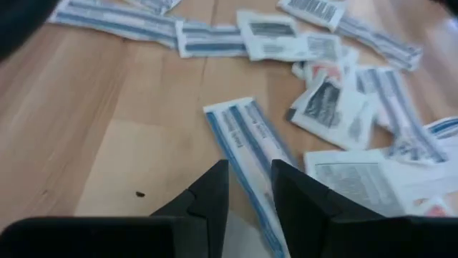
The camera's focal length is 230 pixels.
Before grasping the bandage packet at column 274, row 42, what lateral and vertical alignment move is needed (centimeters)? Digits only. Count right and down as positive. (2, -6)
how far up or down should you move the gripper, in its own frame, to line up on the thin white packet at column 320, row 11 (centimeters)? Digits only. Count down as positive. -9
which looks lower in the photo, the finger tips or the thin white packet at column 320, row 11 the finger tips
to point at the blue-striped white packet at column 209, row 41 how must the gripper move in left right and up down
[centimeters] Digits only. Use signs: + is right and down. (-3, -6)
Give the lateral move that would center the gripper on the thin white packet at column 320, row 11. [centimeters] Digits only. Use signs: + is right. 7
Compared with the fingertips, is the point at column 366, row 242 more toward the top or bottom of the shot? bottom
